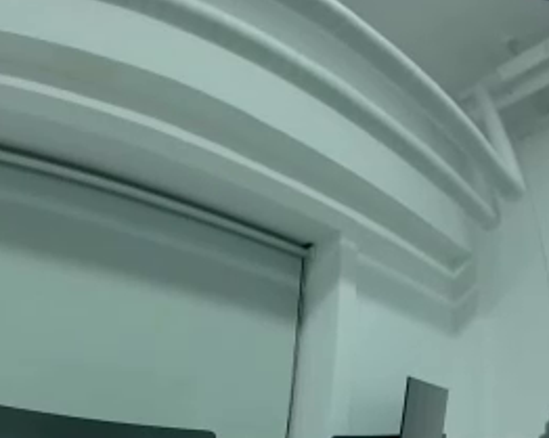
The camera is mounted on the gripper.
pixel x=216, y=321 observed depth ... 111 cm
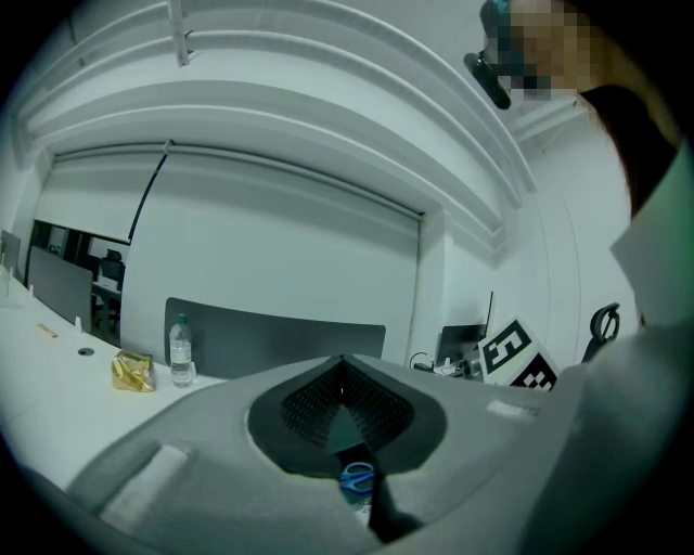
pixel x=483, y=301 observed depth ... 125 cm
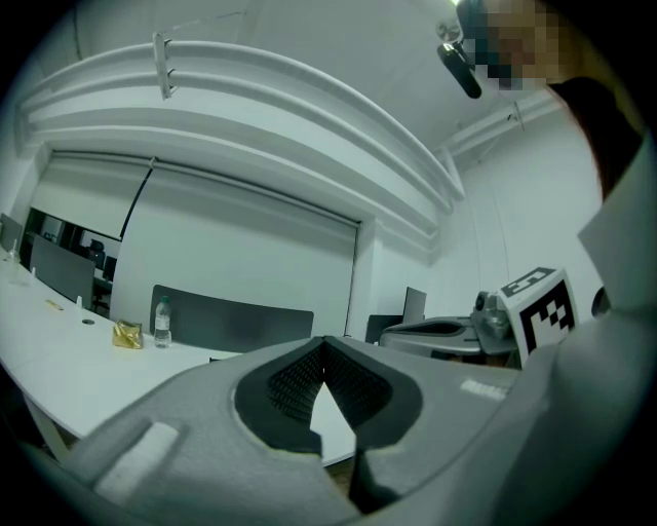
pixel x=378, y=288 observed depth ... 117 cm
